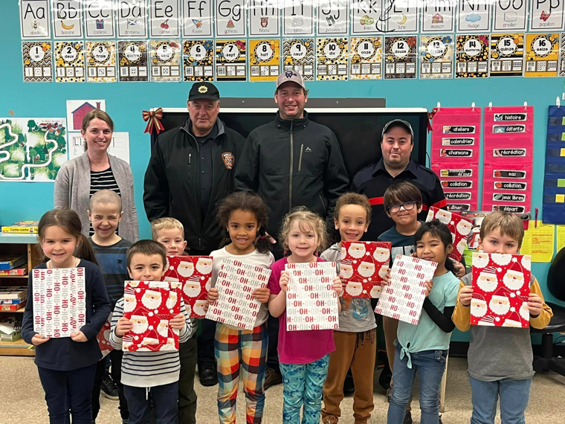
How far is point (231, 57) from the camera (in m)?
4.02
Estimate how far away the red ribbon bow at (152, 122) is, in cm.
341.8
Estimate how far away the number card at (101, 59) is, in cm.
413.3
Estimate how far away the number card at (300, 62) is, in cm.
396.9
